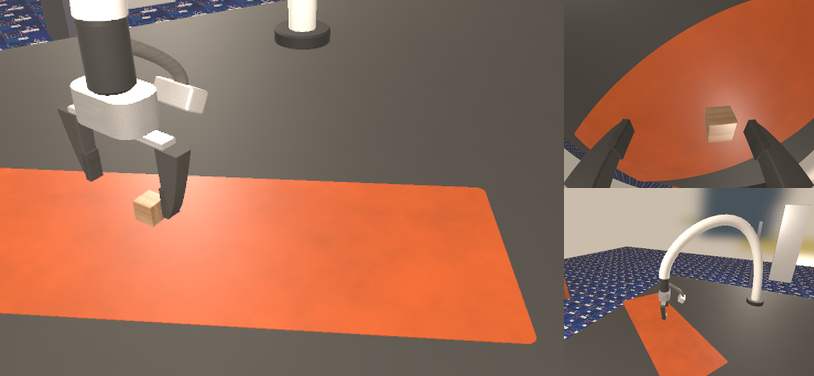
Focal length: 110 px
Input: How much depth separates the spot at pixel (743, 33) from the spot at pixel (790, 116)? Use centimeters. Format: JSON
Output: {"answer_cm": 4.1}
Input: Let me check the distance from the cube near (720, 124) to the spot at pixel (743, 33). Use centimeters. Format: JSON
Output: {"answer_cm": 6.7}
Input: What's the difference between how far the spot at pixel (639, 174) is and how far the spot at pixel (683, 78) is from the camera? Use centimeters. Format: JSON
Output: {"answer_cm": 10.9}
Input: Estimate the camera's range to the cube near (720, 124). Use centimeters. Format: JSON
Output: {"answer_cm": 7.9}
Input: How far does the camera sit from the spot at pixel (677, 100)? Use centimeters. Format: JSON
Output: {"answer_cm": 9.4}
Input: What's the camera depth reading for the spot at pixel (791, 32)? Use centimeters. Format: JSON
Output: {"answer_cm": 6.0}
